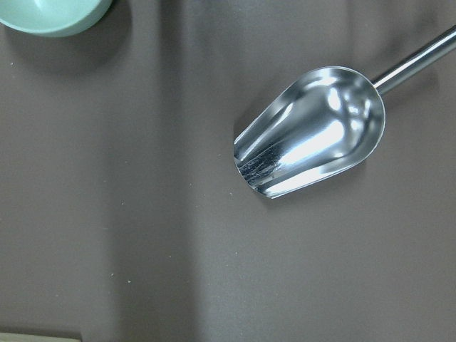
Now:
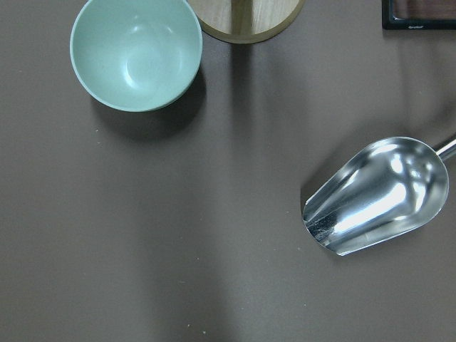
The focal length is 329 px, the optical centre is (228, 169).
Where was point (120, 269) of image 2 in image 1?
[37, 215]
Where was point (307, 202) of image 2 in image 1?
[237, 140]
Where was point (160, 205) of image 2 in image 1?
[81, 146]
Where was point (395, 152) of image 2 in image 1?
[332, 87]
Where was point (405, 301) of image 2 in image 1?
[342, 249]
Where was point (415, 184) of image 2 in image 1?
[352, 121]
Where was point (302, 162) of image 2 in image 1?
[236, 100]
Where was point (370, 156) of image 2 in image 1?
[306, 88]
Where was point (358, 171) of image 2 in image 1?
[293, 105]
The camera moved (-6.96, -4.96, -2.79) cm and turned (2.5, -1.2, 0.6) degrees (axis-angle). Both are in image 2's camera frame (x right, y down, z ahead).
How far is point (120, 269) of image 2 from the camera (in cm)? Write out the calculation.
Same point in image 1: (37, 215)
Lens distortion: small
With the camera's turn undone = (37, 215) rotated by (-2.5, 1.2, -0.6) degrees = (45, 231)
Shift in x = 45 - 120 = -75 px
Pixels from centre = 45 - 228 = -183 px
Depth = (focal length * move right - pixels from centre * move ahead) / shift = (329 * (-6.96) - (-183) * (-2.79)) / (-75) = (-2289.84 - 510.57) / (-75) = -2800.41 / (-75) = 37.3 cm
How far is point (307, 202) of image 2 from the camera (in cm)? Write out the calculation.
Same point in image 1: (237, 140)
Lens distortion: small
With the camera's turn undone = (237, 140) rotated by (-2.5, 1.2, -0.6) degrees = (244, 154)
Shift in x = 244 - 307 = -63 px
Pixels from centre = 244 - 228 = 16 px
Depth = (focal length * move right - pixels from centre * move ahead) / shift = (329 * (-6.96) - 16 * (-2.79)) / (-63) = (-2289.84 - (-44.64)) / (-63) = -2245.2 / (-63) = 35.6 cm
